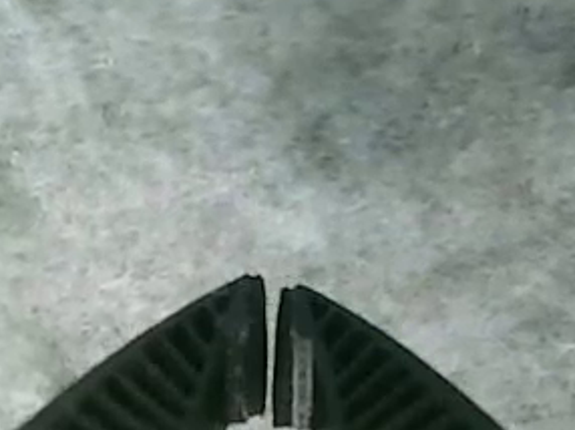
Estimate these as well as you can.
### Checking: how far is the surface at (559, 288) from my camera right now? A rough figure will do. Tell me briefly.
I'd say 14 cm.

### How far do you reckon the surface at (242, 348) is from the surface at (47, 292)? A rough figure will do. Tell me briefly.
~5 cm

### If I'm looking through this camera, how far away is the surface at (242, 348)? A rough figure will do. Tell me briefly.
11 cm from the camera.

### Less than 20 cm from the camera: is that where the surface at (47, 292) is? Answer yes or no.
yes

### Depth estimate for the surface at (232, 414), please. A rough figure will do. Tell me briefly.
That's 11 cm.

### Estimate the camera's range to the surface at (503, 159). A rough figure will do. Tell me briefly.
Roughly 13 cm from the viewpoint.

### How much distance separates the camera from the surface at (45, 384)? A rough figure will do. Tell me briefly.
Approximately 16 cm.

